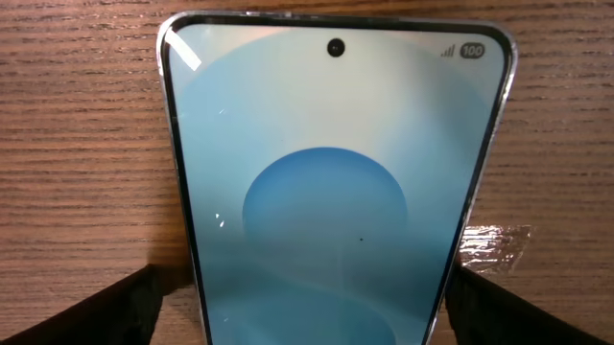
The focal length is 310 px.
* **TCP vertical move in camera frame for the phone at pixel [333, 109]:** up
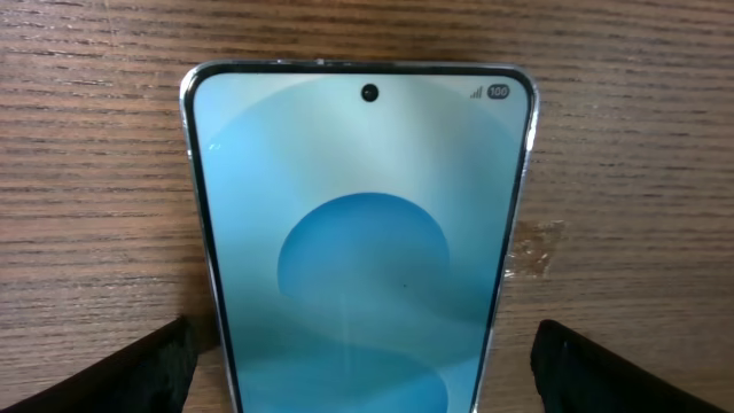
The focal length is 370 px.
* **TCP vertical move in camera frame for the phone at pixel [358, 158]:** up
